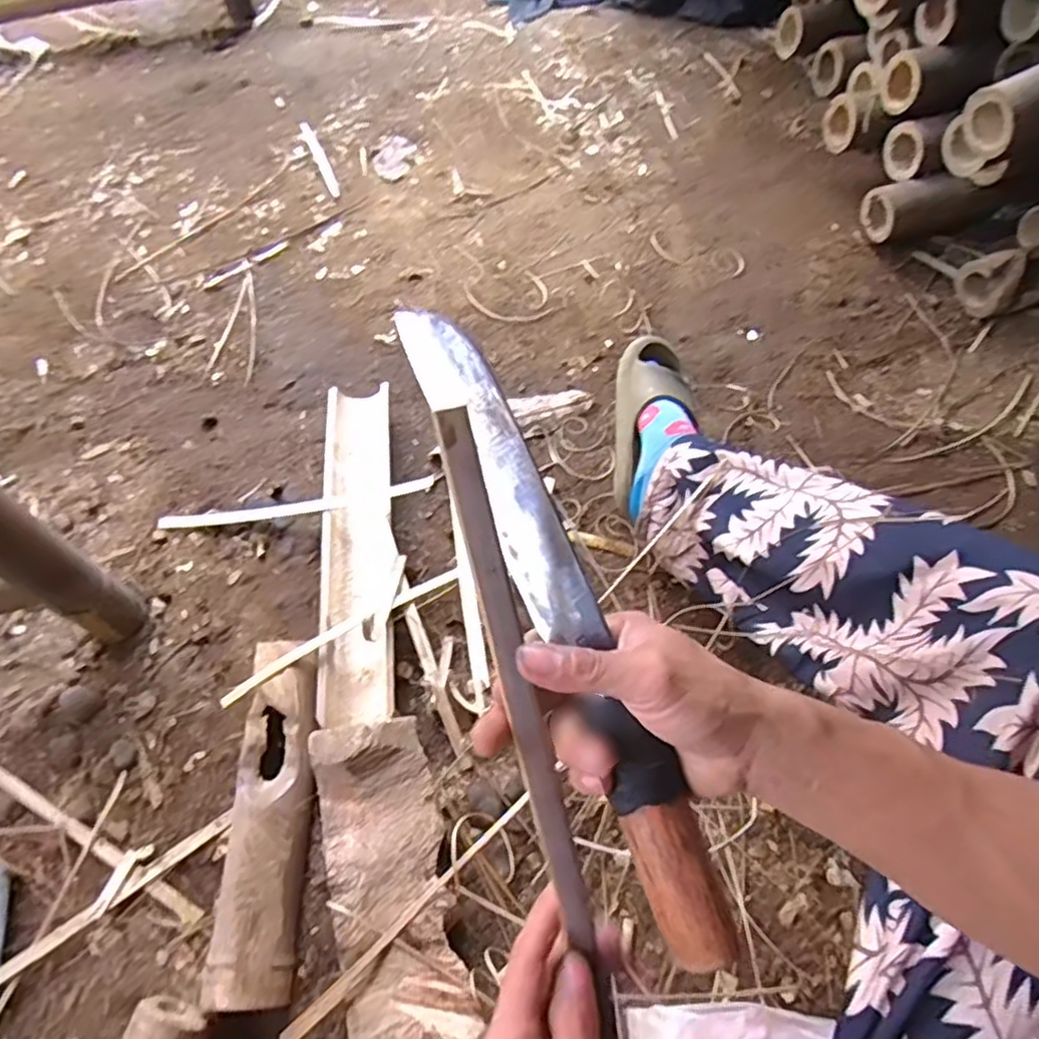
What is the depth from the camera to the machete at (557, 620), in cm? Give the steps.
Edges: (468, 336), (675, 958)
Physical size across the view: about 32.0 cm
Size in the image = sqrt((675 - 468)^2 + (958 - 336)^2) = 656 px
Focal length: about 690 px
Distance = focal length * physical size / size in the image = 690 * 32.0 / 656 = 33.7 cm
